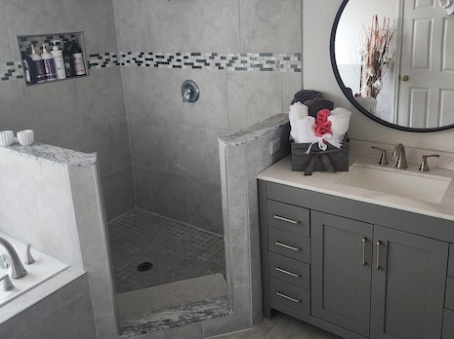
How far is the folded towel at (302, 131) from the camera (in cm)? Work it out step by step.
Endpoints: (306, 115), (306, 143)
Real span ≈ 14.6 cm
Span in the image = 143 - 115 = 28 px
Focal length ≈ 410 px
Depth = focal length · real span / span in the image = 410 · 14.6 / 28 = 213.8 cm
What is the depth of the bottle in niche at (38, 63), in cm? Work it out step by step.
Endpoints: (33, 44), (41, 81)
Real span ≈ 27.5 cm
Span in the image = √((41 - 33)² + (81 - 44)²) = 38 px
Depth = focal length · real span / span in the image = 410 · 27.5 / 38 = 296.7 cm
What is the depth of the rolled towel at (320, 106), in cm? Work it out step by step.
Endpoints: (308, 111), (333, 102)
Real span ≈ 15.0 cm
Span in the image = √((333 - 308)² + (111 - 102)²) = 27 px
Depth = focal length · real span / span in the image = 410 · 15.0 / 27 = 227.8 cm
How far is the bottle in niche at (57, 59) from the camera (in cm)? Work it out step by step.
Endpoints: (55, 39), (61, 79)
Real span ≈ 29.8 cm
Span in the image = √((61 - 55)² + (79 - 39)²) = 40 px
Depth = focal length · real span / span in the image = 410 · 29.8 / 40 = 305.4 cm
